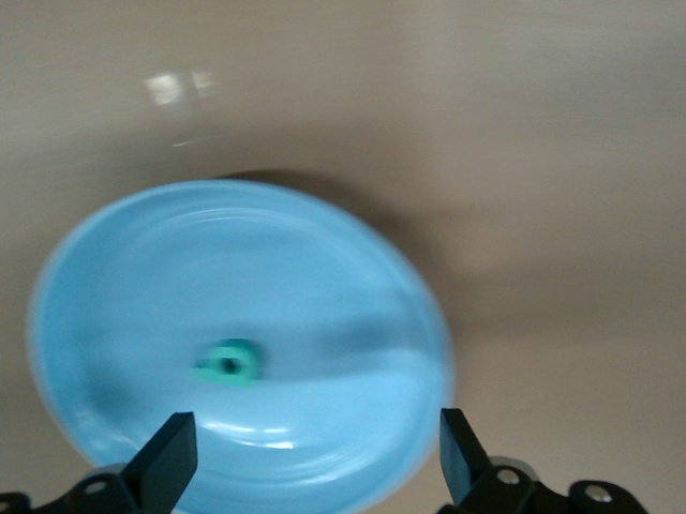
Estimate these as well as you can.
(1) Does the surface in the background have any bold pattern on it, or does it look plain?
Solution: It looks plain, with only soft shadows and a few light reflections.
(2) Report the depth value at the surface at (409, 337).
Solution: 202 millimeters
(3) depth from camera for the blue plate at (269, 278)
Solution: 200 millimeters
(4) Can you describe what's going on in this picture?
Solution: A round, shiny blue dish sits on a plain beige-brown surface, with a small teal-green object with a dark hole in its middle resting inside it. Two black gripper fingers reach in from the bottom edge. The picture is somewhat blurry, and a shadow falls beside the dish.
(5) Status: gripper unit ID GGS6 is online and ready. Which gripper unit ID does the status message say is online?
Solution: The status message says gripper unit GGS6 is online.
